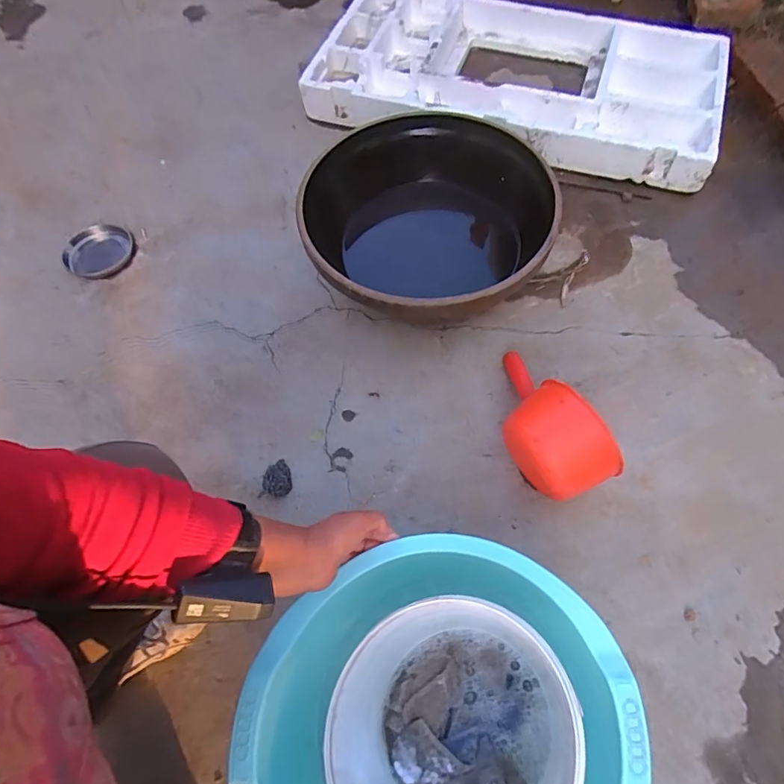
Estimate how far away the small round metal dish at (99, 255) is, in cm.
97.7
